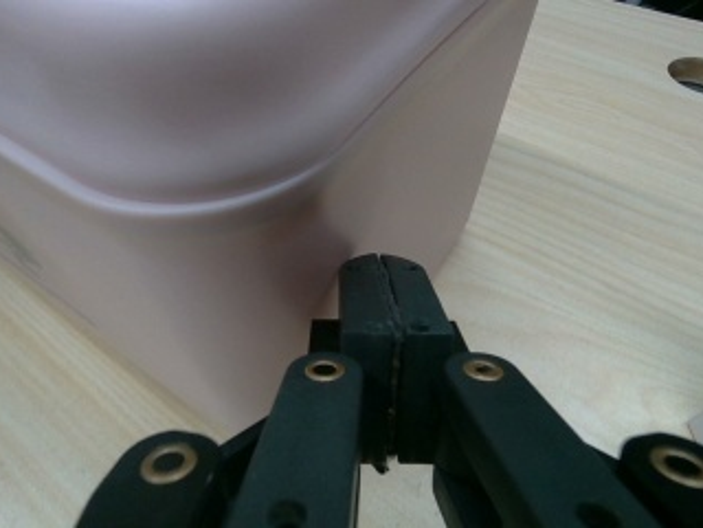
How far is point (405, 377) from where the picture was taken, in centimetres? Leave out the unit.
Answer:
7.8
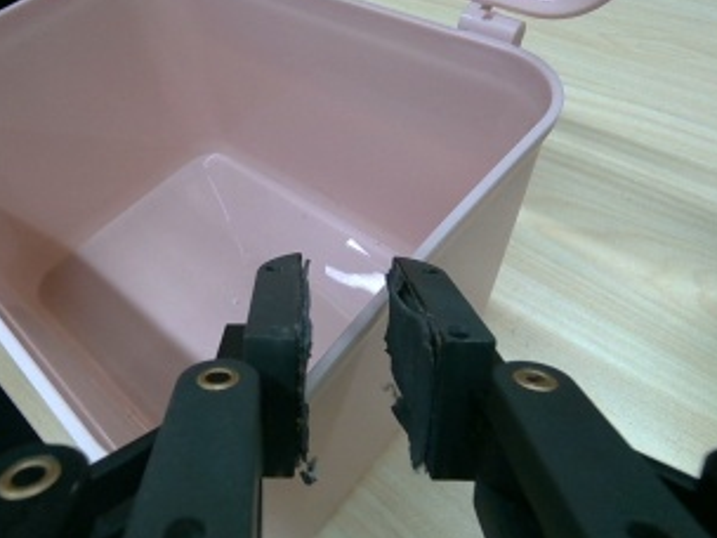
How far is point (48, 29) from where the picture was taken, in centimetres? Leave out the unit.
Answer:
21.6
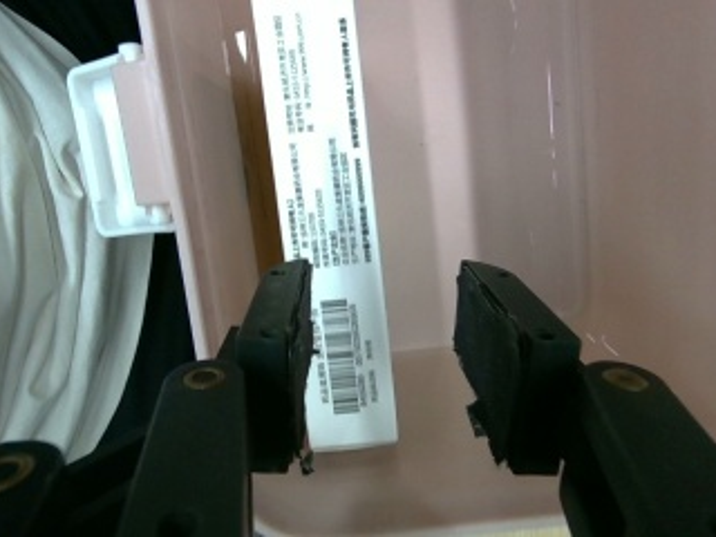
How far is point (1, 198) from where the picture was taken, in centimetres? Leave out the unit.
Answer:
24.2
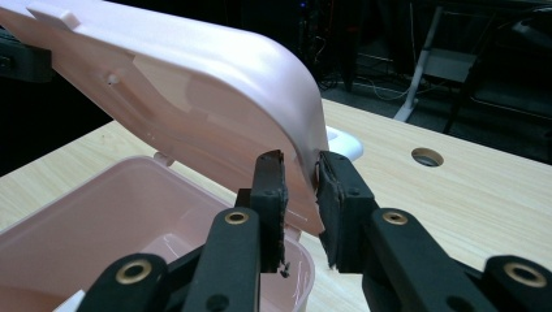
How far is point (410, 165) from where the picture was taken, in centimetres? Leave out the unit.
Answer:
45.6
